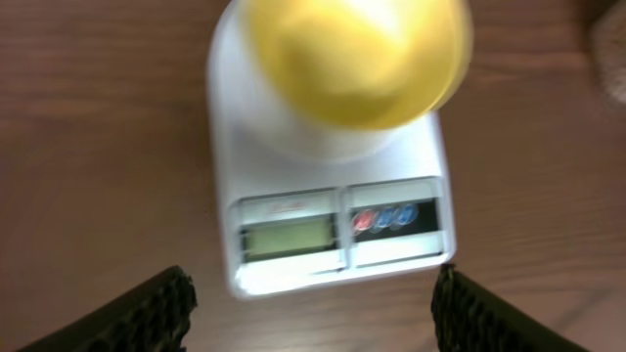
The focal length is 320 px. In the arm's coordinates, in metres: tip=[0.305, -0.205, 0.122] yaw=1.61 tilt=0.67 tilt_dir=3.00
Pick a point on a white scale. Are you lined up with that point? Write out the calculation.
White scale: at (334, 224)
Going straight down, the gripper lands at: (289, 262)
Gap right in the picture: about 0.029 m
Gap up in the picture: about 0.025 m
Picture right, in the arm's axes = (cos(yaw), sin(yaw)) = (cos(1.61), sin(1.61)) = (-0.039, 0.999)
Picture up, in the arm's axes = (-sin(yaw), cos(yaw)) = (-0.999, -0.039)
Move = gap right * picture right + gap up * picture up = 0.029 * (-0.039, 0.999) + 0.025 * (-0.999, -0.039) = (-0.026, 0.028) m
New position = tip + move = (0.305, -0.205) + (-0.026, 0.028) = (0.279, -0.177) m
Length of the move = sqrt((-0.026)^2 + 0.028^2) = 0.038 m
Lined up (within 0.02 m)? 0.038 >= 0.02, so no
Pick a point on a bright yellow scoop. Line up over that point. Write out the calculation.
Bright yellow scoop: at (364, 58)
Going straight down, the gripper lands at: (289, 262)
Gap right in the picture: about 0.043 m
Gap up in the picture: about 0.129 m
Picture right, in the arm's axes = (cos(yaw), sin(yaw)) = (cos(1.61), sin(1.61)) = (-0.039, 0.999)
Picture up, in the arm's axes = (-sin(yaw), cos(yaw)) = (-0.999, -0.039)
Move = gap right * picture right + gap up * picture up = 0.043 * (-0.039, 0.999) + 0.129 * (-0.999, -0.039) = (-0.131, 0.038) m
New position = tip + move = (0.305, -0.205) + (-0.131, 0.038) = (0.174, -0.167) m
Length of the move = sqrt((-0.131)^2 + 0.038^2) = 0.136 m
Lined up before moving (within 0.02 m)? 0.136 >= 0.02, so no
